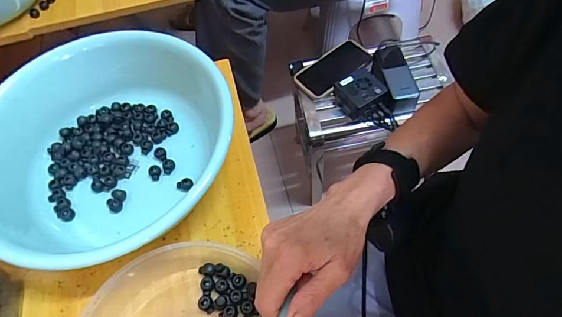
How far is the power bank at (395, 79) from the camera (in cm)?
76.8
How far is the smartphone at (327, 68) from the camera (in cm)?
82.1
